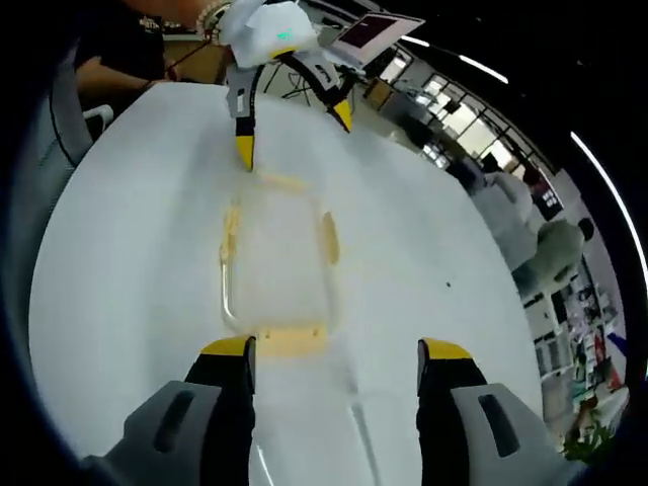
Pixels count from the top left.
Prompt: Compute the depth of the spot at (271, 246) in camera coordinates. A rough figure will do. Reply in plain English.
Response: The range from the camera to the spot at (271, 246) is 21 centimeters.

Prompt: Compute the depth of the spot at (466, 323) in camera coordinates. A rough figure will do. Reply in plain English.
Response: The range from the camera to the spot at (466, 323) is 30 centimeters.

Prompt: Compute the depth of the spot at (358, 239) in camera coordinates. A rough figure will do. Reply in plain English.
Response: The range from the camera to the spot at (358, 239) is 27 centimeters.

Prompt: Compute the depth of the spot at (377, 113) in camera coordinates. A rough figure will do. Reply in plain English.
Response: The range from the camera to the spot at (377, 113) is 388 centimeters.

Prompt: Compute the depth of the spot at (352, 262) in camera coordinates. A rough figure will do. Reply in plain English.
Response: The range from the camera to the spot at (352, 262) is 25 centimeters.

Prompt: Compute the depth of the spot at (426, 287) in camera coordinates. A rough figure will do. Reply in plain English.
Response: The range from the camera to the spot at (426, 287) is 29 centimeters.

Prompt: From the camera, how far is the spot at (337, 117)? A rough figure will do. Reply in plain English.
Response: The camera is separated from the spot at (337, 117) by 22 centimeters.

